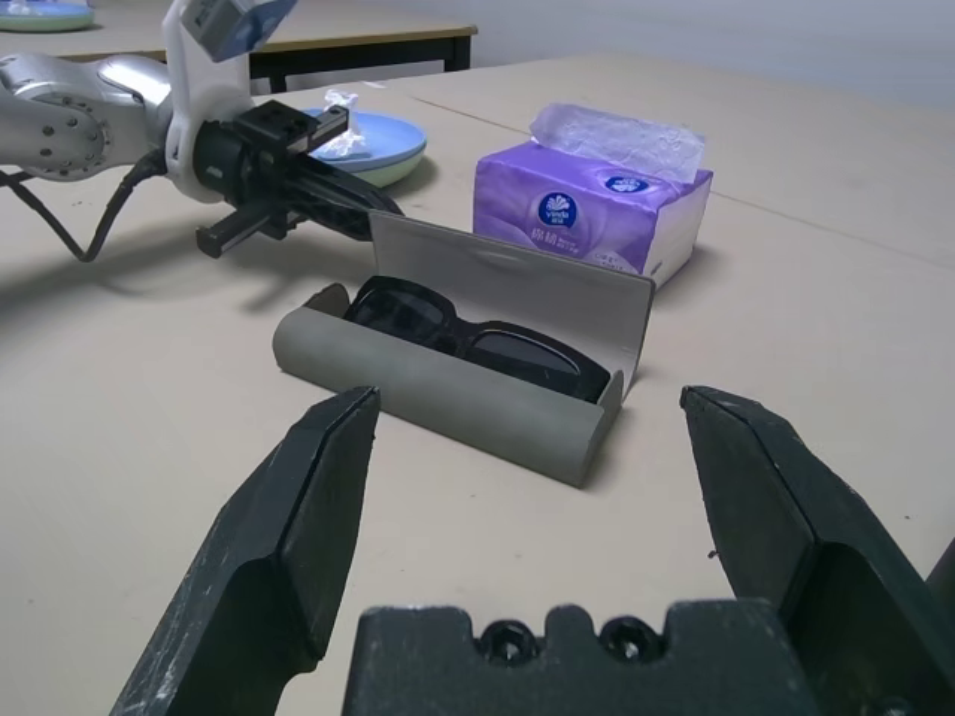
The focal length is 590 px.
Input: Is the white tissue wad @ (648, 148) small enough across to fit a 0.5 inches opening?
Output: No.
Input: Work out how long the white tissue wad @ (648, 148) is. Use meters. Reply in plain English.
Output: The longest visible dimension of the white tissue wad @ (648, 148) is 0.107 meters.
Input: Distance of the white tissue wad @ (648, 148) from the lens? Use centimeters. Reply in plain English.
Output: The white tissue wad @ (648, 148) lies at roughly 34.6 centimeters from the camera.
